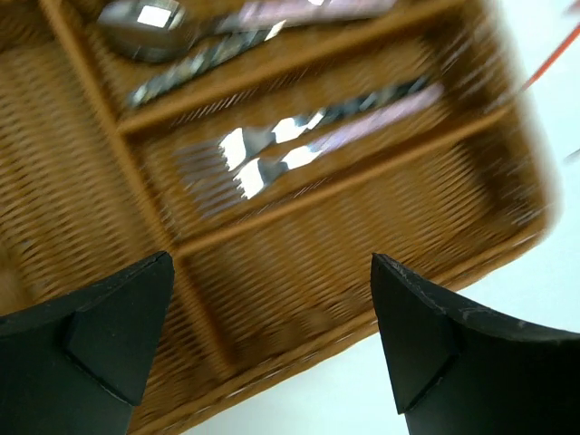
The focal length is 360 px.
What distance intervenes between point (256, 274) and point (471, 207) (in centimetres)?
19.7

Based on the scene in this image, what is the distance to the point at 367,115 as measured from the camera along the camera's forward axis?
283 mm

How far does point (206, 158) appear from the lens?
27.1 centimetres

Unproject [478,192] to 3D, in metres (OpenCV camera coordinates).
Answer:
(0.170, -0.025, 0.309)

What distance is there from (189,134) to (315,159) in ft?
0.325

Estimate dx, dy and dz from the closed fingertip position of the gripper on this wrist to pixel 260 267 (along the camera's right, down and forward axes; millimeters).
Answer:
(-13, 20, 134)

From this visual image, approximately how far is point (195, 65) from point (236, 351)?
8.37 inches

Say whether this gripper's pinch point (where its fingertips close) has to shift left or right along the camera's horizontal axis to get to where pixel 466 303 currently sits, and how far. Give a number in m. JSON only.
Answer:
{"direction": "right", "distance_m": 0.052}

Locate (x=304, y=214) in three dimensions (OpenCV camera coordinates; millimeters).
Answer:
(17, -5, 287)

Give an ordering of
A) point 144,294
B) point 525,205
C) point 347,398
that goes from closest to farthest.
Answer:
point 144,294 → point 525,205 → point 347,398

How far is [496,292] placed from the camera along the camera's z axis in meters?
0.329

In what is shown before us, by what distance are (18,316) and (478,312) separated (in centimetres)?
10.8

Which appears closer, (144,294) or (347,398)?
(144,294)

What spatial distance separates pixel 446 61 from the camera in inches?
11.17

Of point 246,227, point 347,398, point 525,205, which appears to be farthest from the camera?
point 347,398

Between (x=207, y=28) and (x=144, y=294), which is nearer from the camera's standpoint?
(x=144, y=294)

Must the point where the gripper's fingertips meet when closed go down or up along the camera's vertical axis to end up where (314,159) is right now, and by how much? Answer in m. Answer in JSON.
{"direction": "up", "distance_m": 0.065}

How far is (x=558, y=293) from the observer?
341mm

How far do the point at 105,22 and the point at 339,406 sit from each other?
1.132ft

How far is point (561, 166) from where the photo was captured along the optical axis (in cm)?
33.4

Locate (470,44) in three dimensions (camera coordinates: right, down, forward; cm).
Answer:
(13.8, -12.9, 25.8)

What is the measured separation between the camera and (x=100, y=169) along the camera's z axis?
259 mm

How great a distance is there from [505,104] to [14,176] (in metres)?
0.353

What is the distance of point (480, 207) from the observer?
31.0 centimetres

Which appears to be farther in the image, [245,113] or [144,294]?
[245,113]

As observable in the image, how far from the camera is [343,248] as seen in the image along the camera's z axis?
0.294 meters

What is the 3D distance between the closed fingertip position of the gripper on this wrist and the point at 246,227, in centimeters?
8.0
